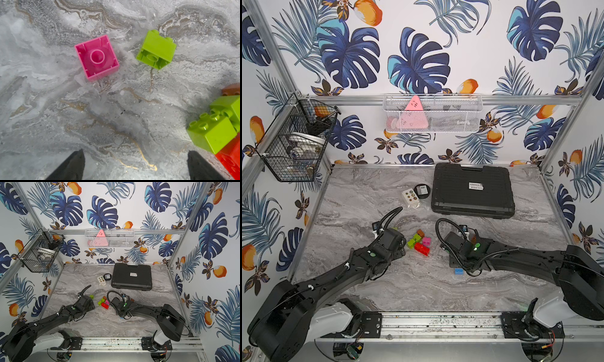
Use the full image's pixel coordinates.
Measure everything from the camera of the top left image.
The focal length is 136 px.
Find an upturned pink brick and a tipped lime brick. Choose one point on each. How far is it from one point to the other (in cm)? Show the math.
Upturned pink brick: at (96, 57), depth: about 13.1 cm
Tipped lime brick: at (156, 50), depth: about 12.9 cm
Offset in the image plane: about 5.7 cm
Depth offset = 13.1 - 12.9 = 0.2 cm
Straight-line distance = sqrt(offset in the image plane^2 + depth offset^2) = sqrt(5.7^2 + 0.2^2) = 5.7 cm
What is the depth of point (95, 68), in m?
0.130
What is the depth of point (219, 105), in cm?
15.1
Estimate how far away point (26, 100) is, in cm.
13.0
